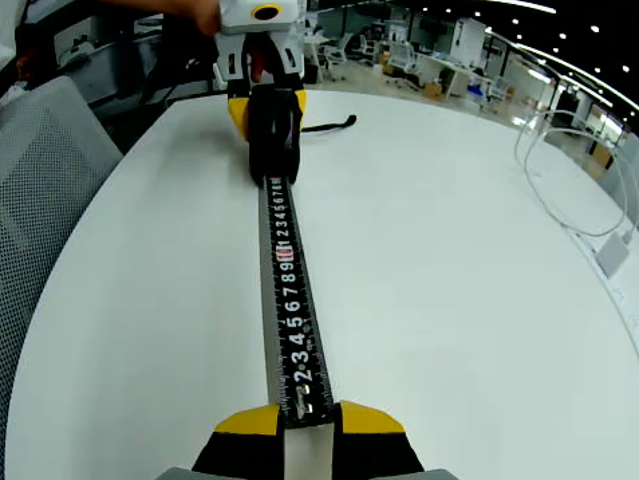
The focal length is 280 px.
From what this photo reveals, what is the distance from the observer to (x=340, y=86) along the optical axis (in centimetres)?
314.1

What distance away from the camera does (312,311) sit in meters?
0.153

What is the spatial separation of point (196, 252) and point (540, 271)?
11.84 inches

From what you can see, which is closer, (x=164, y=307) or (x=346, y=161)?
(x=164, y=307)

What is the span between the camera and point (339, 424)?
8.8 centimetres

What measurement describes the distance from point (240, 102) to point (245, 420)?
27.4cm

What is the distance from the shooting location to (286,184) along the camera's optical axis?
0.239 m

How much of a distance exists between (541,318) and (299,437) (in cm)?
20.3

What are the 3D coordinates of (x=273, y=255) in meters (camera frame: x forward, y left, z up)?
(0.177, 0.029, -0.010)

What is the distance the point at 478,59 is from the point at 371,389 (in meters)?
5.835

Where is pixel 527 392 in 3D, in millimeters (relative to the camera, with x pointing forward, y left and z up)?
(128, -138, -95)

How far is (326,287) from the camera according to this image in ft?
0.586

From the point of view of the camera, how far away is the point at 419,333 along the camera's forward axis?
159mm

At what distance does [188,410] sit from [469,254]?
22.9 cm

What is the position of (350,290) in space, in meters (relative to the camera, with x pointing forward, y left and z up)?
(0.178, -0.020, -0.032)

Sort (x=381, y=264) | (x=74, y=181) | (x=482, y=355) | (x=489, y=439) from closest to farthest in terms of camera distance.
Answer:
1. (x=489, y=439)
2. (x=482, y=355)
3. (x=381, y=264)
4. (x=74, y=181)

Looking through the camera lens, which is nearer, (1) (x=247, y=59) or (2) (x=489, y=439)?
(2) (x=489, y=439)

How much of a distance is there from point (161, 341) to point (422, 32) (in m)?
6.002

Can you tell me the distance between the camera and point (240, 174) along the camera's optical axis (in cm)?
27.4

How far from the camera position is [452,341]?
0.511 feet

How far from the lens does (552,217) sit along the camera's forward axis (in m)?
0.285

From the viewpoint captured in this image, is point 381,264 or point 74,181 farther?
point 74,181

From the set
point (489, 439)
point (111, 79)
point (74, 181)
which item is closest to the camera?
point (489, 439)
